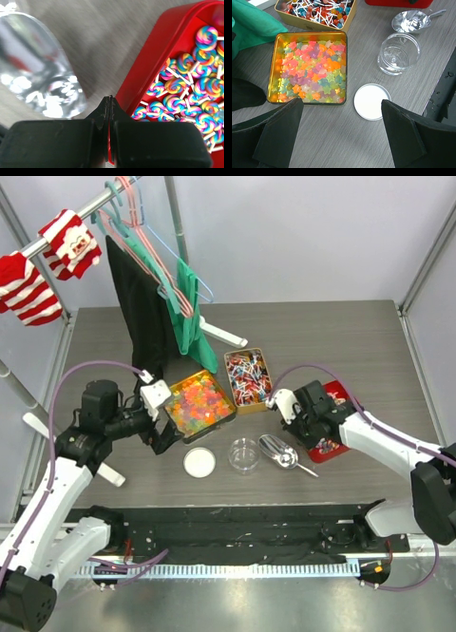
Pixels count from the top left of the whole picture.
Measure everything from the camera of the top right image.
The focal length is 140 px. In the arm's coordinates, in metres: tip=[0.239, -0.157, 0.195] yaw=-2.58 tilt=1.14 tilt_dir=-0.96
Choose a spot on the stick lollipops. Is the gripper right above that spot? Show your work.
Stick lollipops: at (321, 7)
Going straight down, the gripper lands at: (349, 112)
Offset right in the image ~ -0.073 m
Offset up in the image ~ 0.284 m
Image right, in the arm's axes = (cos(yaw), sin(yaw)) = (cos(-2.58), sin(-2.58)) = (-0.846, -0.533)
Image up, in the arm's axes = (-sin(yaw), cos(yaw)) = (0.533, -0.846)
Move = offset right * image right + offset up * image up = -0.073 * (-0.846, -0.533) + 0.284 * (0.533, -0.846) = (0.213, -0.201) m
New position = tip + move = (0.239, -0.157) + (0.213, -0.201) = (0.452, -0.358) m
Length of the move = sqrt(0.213**2 + (-0.201)**2) = 0.293 m
Lined up (within 0.02 m)? 0.293 >= 0.02, so no
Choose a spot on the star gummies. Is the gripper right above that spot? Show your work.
Star gummies: at (314, 70)
Going straight down, the gripper lands at: (349, 112)
Offset right in the image ~ -0.084 m
Offset up in the image ~ 0.103 m
Image right, in the arm's axes = (cos(yaw), sin(yaw)) = (cos(-2.58), sin(-2.58)) = (-0.846, -0.533)
Image up, in the arm's axes = (-sin(yaw), cos(yaw)) = (0.533, -0.846)
Move = offset right * image right + offset up * image up = -0.084 * (-0.846, -0.533) + 0.103 * (0.533, -0.846) = (0.126, -0.042) m
New position = tip + move = (0.239, -0.157) + (0.126, -0.042) = (0.365, -0.199) m
Length of the move = sqrt(0.126**2 + (-0.042)**2) = 0.133 m
Lined up (within 0.02 m)? 0.133 >= 0.02, so no
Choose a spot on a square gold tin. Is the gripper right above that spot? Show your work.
Square gold tin: at (275, 63)
Going straight down, the gripper lands at: (349, 112)
Offset right in the image ~ -0.173 m
Offset up in the image ~ 0.112 m
Image right, in the arm's axes = (cos(yaw), sin(yaw)) = (cos(-2.58), sin(-2.58)) = (-0.846, -0.533)
Image up, in the arm's axes = (-sin(yaw), cos(yaw)) = (0.533, -0.846)
Move = offset right * image right + offset up * image up = -0.173 * (-0.846, -0.533) + 0.112 * (0.533, -0.846) = (0.206, -0.003) m
New position = tip + move = (0.239, -0.157) + (0.206, -0.003) = (0.445, -0.160) m
Length of the move = sqrt(0.206**2 + (-0.003)**2) = 0.206 m
Lined up (within 0.02 m)? 0.206 >= 0.02, so no
